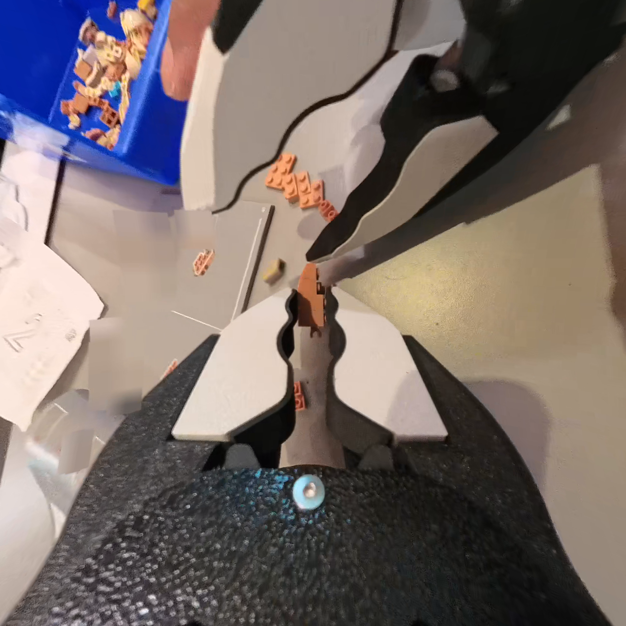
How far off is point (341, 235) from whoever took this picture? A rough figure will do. 0.12 m.
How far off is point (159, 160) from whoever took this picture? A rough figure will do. 0.19 m.
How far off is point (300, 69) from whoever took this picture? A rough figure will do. 0.06 m.
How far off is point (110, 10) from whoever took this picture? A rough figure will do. 0.29 m.
